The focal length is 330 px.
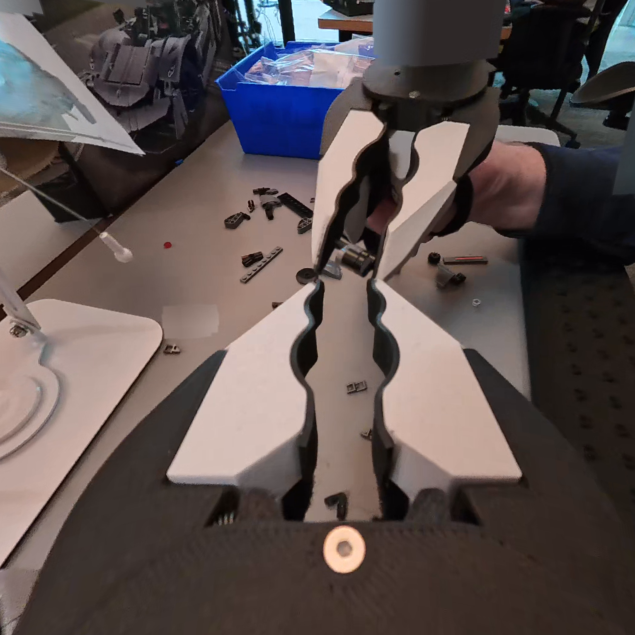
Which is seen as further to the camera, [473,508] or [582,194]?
[582,194]

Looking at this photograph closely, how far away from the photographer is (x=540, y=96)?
2228 mm

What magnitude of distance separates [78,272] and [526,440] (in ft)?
1.511

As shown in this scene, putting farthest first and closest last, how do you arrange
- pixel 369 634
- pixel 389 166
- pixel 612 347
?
pixel 612 347 → pixel 389 166 → pixel 369 634

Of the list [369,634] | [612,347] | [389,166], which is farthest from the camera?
[612,347]

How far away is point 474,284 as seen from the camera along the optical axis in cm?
33.6

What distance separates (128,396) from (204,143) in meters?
0.469

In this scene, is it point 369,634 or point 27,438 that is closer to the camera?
point 369,634

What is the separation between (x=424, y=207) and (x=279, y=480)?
0.134m

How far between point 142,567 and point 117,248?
0.245m

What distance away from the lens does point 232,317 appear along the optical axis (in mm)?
339

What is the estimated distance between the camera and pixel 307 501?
227mm

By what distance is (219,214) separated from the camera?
0.452 metres

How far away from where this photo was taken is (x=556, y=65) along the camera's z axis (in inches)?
58.01

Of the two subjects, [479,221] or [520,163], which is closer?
[520,163]

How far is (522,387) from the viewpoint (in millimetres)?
260

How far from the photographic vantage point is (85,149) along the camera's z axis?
41.8 centimetres

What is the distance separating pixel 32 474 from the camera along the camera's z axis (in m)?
0.258

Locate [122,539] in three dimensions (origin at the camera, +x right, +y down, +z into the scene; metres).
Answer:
(-0.031, 0.036, 0.057)

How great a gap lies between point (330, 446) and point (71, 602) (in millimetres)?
211

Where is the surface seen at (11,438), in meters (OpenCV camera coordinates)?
(-0.226, 0.090, 0.272)

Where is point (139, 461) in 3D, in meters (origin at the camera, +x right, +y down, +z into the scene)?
(-0.034, 0.028, 0.069)

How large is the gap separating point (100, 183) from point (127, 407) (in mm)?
307
